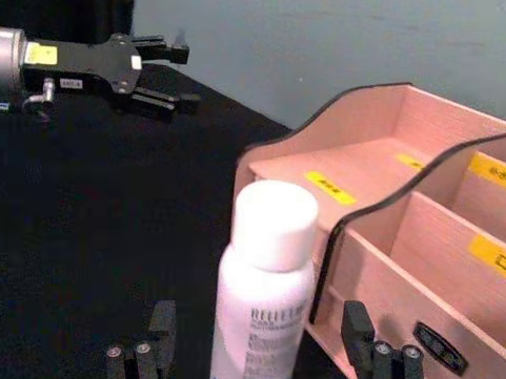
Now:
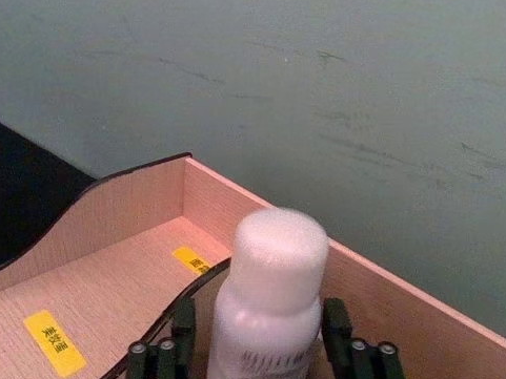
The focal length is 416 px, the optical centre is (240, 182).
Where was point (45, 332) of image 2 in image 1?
[321, 182]
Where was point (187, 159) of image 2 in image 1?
[409, 86]
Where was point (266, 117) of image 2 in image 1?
[475, 61]
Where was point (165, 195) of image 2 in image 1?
[387, 115]
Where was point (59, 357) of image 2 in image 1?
[337, 195]
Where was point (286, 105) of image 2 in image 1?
[499, 50]
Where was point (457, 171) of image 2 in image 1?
out of view
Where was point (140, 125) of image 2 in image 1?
[339, 75]
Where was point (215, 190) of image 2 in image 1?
[435, 110]
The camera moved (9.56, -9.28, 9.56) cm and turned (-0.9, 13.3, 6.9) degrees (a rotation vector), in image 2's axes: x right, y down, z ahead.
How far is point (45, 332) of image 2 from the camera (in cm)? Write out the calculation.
Match in image 1: (321, 182)
Lens distortion: small
Without the rotation = (321, 182) rotated by (0.9, -13.3, -6.9) degrees = (223, 172)
Parallax in x = 223 − 45 = 178 px
Pixels from centre = 223 − 240 = -17 px
Depth = (focal length × move right − pixels from centre × move ahead) / parallax = (416 × 9.56 − (-17) × 9.56) / 178 = (3976.96 − (-162.52)) / 178 = 4139.48 / 178 = 23.3 cm
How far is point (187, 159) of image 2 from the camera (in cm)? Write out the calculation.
Match in image 1: (409, 86)
Lens distortion: small
Without the rotation = (409, 86) rotated by (0.9, -13.3, -6.9) degrees = (293, 72)
Parallax in x = 293 − 187 = 106 px
Pixels from centre = 293 − 240 = 53 px
Depth = (focal length × move right − pixels from centre × move ahead) / parallax = (416 × 9.56 − 53 × 9.56) / 106 = (3976.96 − 506.68) / 106 = 3470.28 / 106 = 32.7 cm
